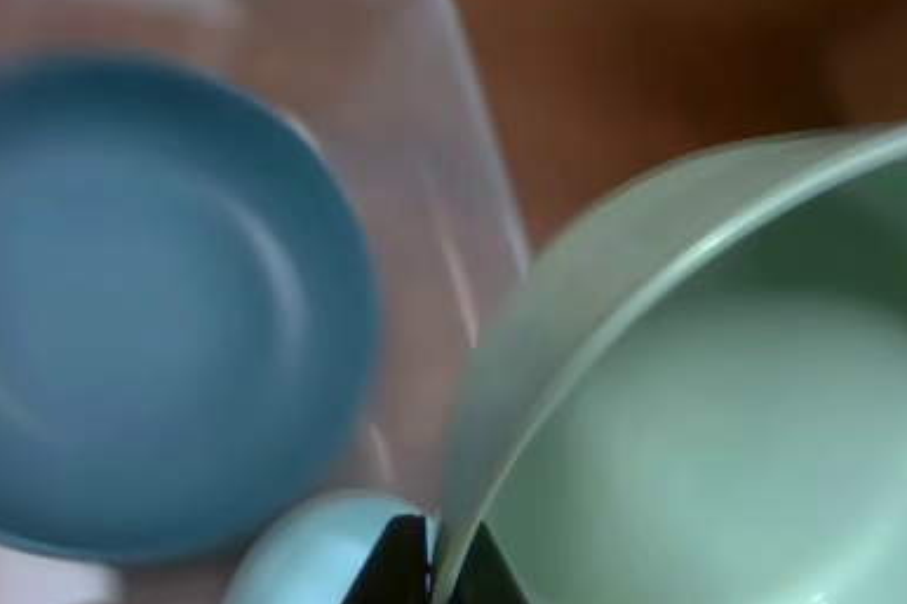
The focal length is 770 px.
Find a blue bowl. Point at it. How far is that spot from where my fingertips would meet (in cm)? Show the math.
Where the fingertips would meet: at (436, 553), depth ~ 9.5 cm
Blue bowl: at (109, 292), depth ~ 33.0 cm
Ahead = object depth - fingertip depth = 33.0 - 9.5 = 23.5 cm
Right of the fingertips ~ -14.4 cm
Down from the fingertips ~ -3.0 cm
Distance = sqrt(ahead**2 + right**2 + down**2) = sqrt(23.5**2 + (-14.4)**2 + (-3.0)**2) = 27.7 cm
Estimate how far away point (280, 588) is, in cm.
33.1
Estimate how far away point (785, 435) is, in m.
0.138
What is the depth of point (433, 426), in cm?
42.6
